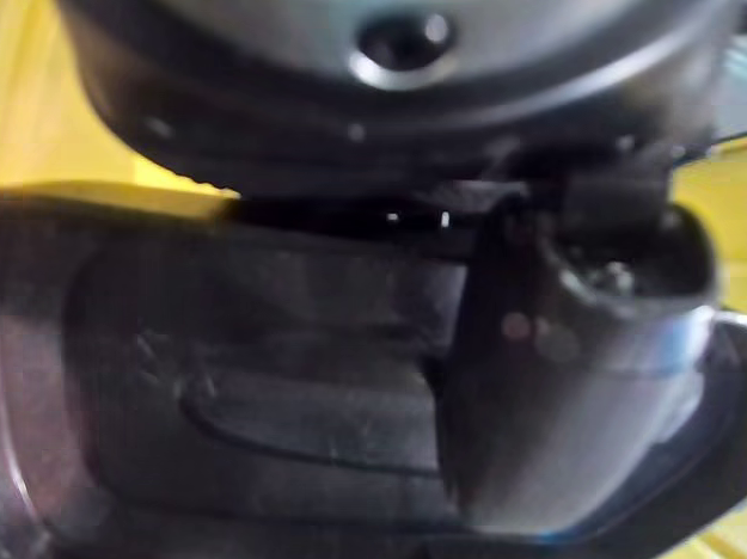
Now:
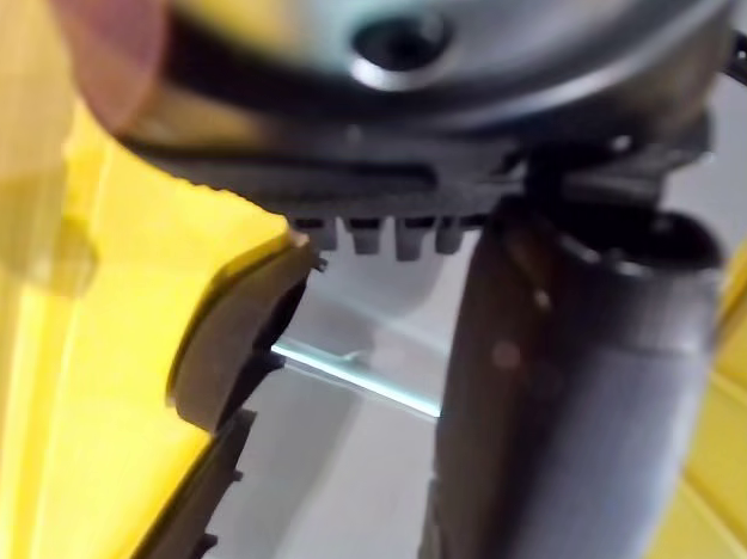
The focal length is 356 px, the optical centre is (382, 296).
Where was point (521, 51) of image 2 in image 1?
moved
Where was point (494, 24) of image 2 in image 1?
moved
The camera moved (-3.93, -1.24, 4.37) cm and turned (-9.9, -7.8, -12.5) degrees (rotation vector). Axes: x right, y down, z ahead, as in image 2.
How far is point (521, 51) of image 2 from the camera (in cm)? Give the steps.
Match in image 1: it moved, so can't triangulate
Depth by eye: about 4.2 cm
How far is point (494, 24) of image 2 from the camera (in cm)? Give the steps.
Match in image 1: it moved, so can't triangulate
Depth by eye: about 4.0 cm
